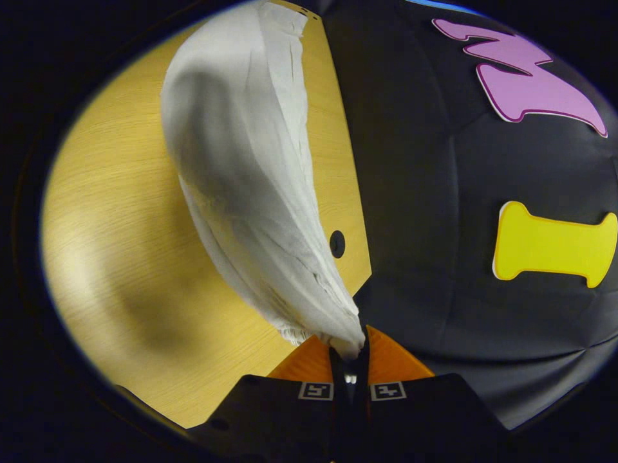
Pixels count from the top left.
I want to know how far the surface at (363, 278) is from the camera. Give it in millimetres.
approx. 507 millimetres

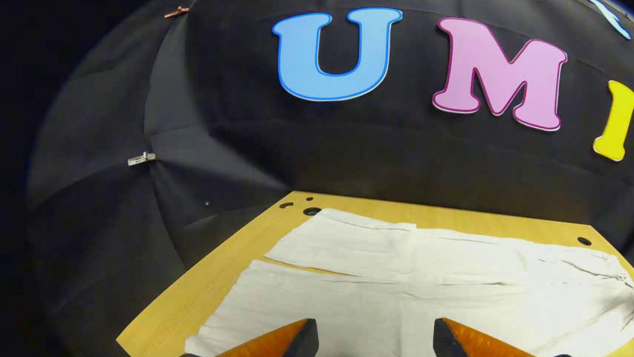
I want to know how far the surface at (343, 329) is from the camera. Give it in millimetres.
approx. 285 millimetres

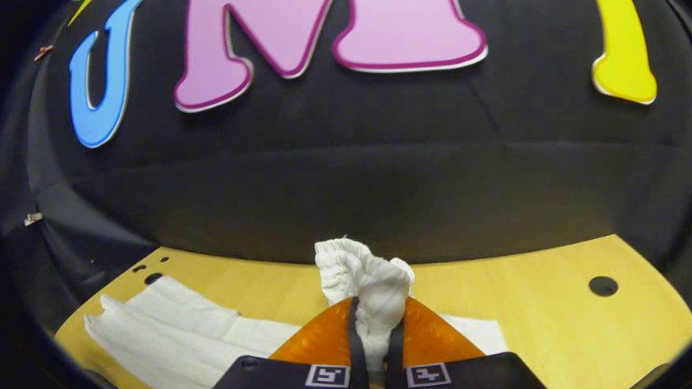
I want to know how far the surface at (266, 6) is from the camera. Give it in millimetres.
approx. 197 millimetres

